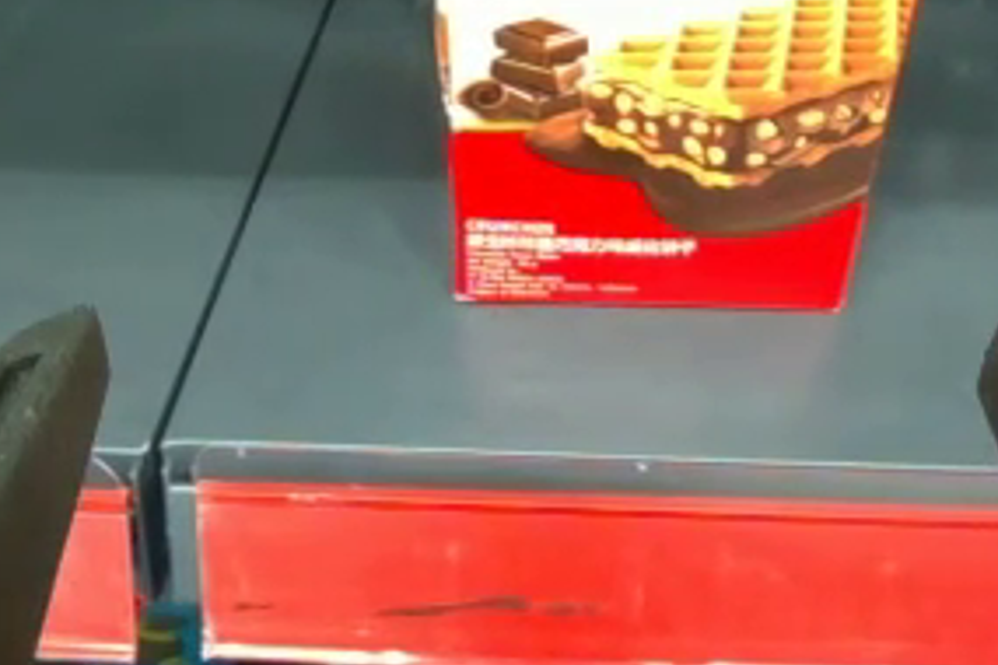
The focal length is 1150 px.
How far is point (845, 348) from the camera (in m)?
0.280
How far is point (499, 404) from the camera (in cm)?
26.7
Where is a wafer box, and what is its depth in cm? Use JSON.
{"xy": [684, 19], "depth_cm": 24.6}
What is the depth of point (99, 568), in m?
0.260
